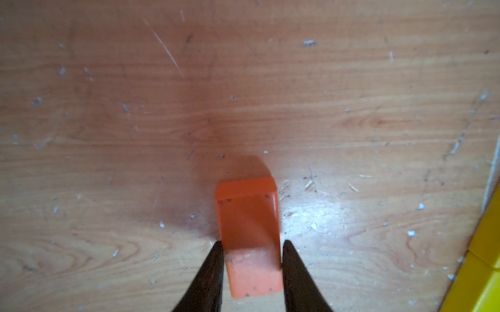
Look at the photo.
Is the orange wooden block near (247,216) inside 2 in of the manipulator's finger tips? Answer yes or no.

Yes

